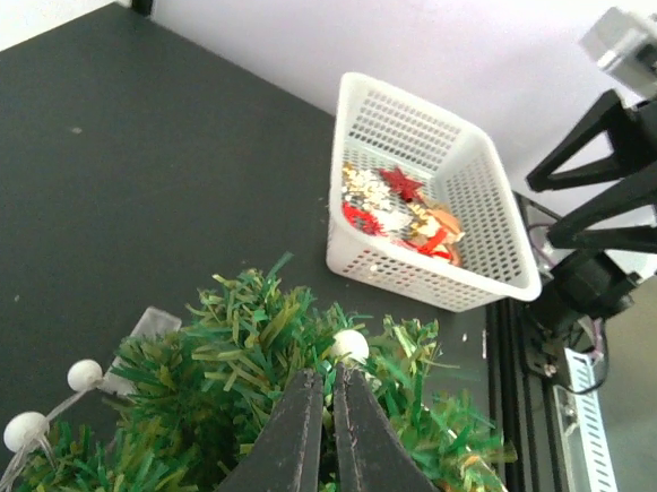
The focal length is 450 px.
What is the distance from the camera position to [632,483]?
0.51m

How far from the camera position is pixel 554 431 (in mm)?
516

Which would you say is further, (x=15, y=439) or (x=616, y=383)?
(x=616, y=383)

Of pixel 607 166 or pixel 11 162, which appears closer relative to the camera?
pixel 607 166

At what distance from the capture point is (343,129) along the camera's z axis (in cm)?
54.1

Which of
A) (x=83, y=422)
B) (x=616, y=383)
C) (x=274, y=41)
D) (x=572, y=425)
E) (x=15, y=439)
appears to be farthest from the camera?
(x=274, y=41)

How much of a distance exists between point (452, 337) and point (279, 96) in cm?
46.3

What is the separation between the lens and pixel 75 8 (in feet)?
2.06

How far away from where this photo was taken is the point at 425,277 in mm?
492

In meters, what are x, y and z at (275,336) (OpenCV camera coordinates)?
(-0.017, 0.029, 0.145)

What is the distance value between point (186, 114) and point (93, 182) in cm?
18.0

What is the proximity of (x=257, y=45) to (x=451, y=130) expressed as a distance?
1.217 feet

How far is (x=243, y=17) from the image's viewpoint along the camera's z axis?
2.460 feet

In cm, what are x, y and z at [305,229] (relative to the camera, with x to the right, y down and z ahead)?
(-2.9, -2.1, 56.0)

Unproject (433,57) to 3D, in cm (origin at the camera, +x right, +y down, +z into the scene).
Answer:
(17.3, -31.1, 72.5)

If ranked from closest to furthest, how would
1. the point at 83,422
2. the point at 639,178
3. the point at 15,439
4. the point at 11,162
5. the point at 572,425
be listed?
the point at 639,178
the point at 15,439
the point at 83,422
the point at 11,162
the point at 572,425

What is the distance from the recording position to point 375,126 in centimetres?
70.0

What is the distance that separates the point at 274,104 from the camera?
704 mm

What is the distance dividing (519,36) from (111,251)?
0.65 metres

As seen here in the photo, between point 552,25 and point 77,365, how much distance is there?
2.458 feet

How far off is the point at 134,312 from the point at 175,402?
27.1 centimetres

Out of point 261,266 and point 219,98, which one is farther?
point 219,98

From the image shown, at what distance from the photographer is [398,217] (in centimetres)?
62.4
